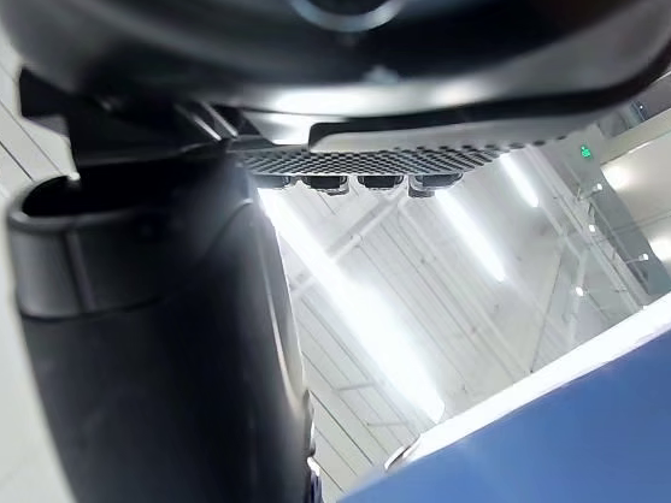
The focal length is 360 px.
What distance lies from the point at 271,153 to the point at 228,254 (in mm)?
21

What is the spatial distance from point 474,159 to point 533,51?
31 millimetres

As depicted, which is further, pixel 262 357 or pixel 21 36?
pixel 262 357

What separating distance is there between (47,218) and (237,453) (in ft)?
0.15

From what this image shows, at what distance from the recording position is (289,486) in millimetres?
73

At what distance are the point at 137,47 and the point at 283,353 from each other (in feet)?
0.19

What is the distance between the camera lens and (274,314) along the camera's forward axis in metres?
0.07

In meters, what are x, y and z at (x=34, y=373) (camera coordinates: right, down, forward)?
(-0.053, 0.021, 0.062)

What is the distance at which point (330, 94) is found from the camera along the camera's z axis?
51 millimetres

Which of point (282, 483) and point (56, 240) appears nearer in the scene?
point (56, 240)

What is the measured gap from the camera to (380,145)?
6.5cm

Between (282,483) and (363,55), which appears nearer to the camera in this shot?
(363,55)

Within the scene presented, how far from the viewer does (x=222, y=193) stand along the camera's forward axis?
0.194ft

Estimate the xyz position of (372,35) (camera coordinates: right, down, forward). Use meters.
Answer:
(0.005, -0.027, 0.046)

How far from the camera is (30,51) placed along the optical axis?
0.05 metres

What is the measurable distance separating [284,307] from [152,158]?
4.2cm

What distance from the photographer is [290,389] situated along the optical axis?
7.8cm

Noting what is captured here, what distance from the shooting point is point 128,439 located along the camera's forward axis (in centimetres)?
5.3

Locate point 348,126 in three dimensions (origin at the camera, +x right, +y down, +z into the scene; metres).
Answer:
(0.002, -0.019, 0.057)

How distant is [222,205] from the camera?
0.06m

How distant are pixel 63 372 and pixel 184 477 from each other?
1.02 inches
